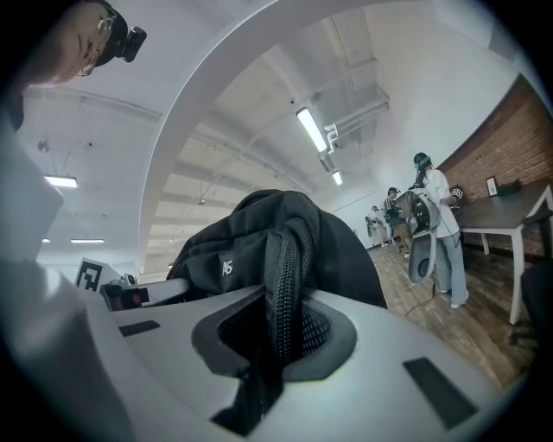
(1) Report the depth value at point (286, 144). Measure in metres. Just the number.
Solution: 2.878
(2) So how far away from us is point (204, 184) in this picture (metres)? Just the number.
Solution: 3.358
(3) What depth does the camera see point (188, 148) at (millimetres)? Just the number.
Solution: 2205
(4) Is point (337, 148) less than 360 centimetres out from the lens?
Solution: yes
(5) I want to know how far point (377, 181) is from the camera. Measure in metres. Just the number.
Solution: 4.458
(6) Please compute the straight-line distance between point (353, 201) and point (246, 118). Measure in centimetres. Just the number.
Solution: 505.4
